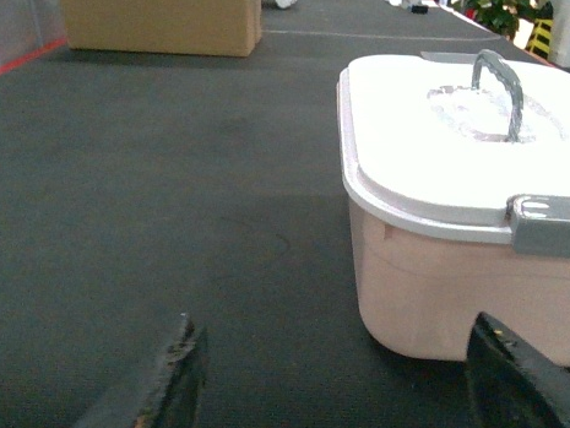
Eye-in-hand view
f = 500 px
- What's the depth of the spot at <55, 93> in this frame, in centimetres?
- 93.9 cm.
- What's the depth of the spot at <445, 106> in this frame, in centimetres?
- 40.7 cm.
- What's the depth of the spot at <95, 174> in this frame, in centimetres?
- 64.5 cm.
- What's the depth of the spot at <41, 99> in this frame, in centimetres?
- 90.8 cm.
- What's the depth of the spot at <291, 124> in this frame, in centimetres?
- 82.4 cm.
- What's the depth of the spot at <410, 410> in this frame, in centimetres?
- 35.2 cm.
